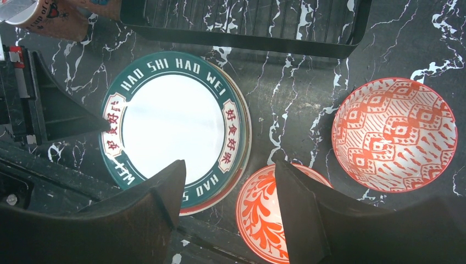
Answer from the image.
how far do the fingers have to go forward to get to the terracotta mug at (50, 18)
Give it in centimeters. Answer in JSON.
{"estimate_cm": 23.4}
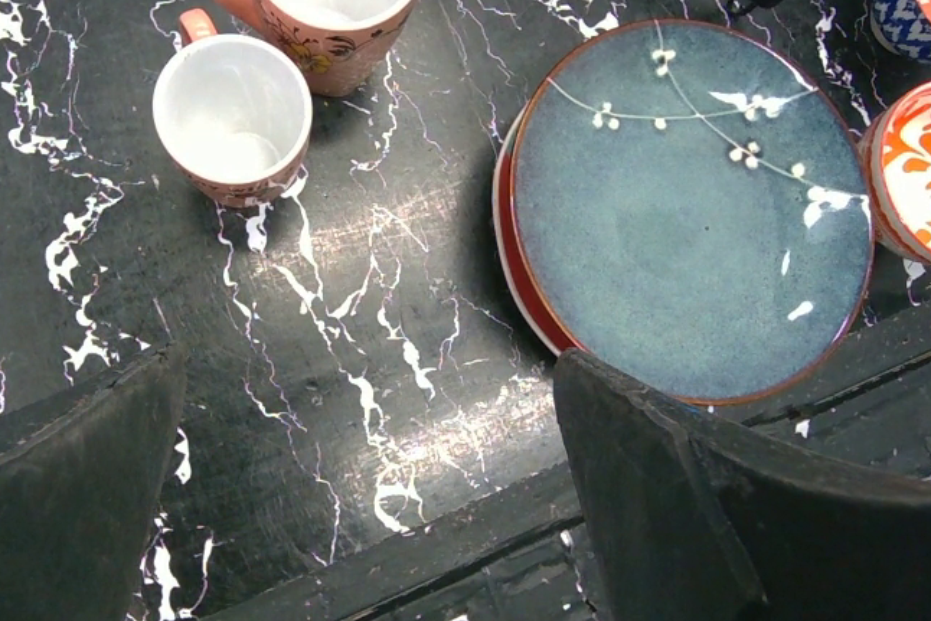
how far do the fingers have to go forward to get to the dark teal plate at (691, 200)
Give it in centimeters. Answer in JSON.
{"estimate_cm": 18.0}
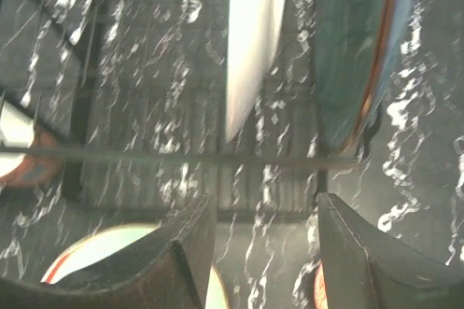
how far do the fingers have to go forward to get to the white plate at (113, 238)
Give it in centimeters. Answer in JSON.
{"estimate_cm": 12.8}
